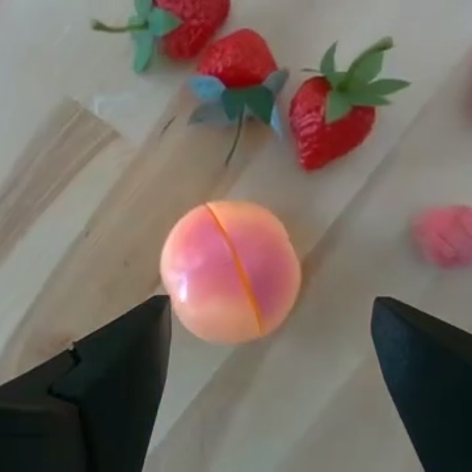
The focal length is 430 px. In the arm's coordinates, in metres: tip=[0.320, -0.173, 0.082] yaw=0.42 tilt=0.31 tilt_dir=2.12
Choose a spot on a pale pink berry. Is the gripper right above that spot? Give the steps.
Pale pink berry: at (451, 236)
Spot straight below the gripper: (267, 286)
Error right in the picture ≈ 0.074 m
Error up in the picture ≈ 0.018 m
Picture right, in the arm's axes = (cos(yaw), sin(yaw)) = (cos(0.42), sin(0.42)) = (0.913, 0.408)
Picture up, in the arm's axes = (-sin(yaw), cos(yaw)) = (-0.408, 0.913)
Move = error right * picture right + error up * picture up = 0.074 * (0.913, 0.408) + 0.018 * (-0.408, 0.913) = (0.060, 0.047) m
Target = tip + move = (0.320, -0.173) + (0.060, 0.047) = (0.380, -0.126) m
Length of the move = sqrt(0.060^2 + 0.047^2) = 0.076 m
Lined up (within 0.02 m)? 0.076 >= 0.02, so no
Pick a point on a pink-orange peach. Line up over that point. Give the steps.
Pink-orange peach: at (231, 273)
Spot straight below the gripper: (267, 286)
Error right in the picture ≈ -0.013 m
Error up in the picture ≈ 0.005 m
Picture right, in the arm's axes = (cos(yaw), sin(yaw)) = (cos(0.42), sin(0.42)) = (0.913, 0.408)
Picture up, in the arm's axes = (-sin(yaw), cos(yaw)) = (-0.408, 0.913)
Move = error right * picture right + error up * picture up = -0.013 * (0.913, 0.408) + 0.005 * (-0.408, 0.913) = (-0.014, -0.001) m
Target = tip + move = (0.320, -0.173) + (-0.014, -0.001) = (0.306, -0.174) m
Length of the move = sqrt((-0.014)^2 + (-0.001)^2) = 0.014 m
Lined up before the move (within 0.02 m)? 0.014 < 0.02, so yes
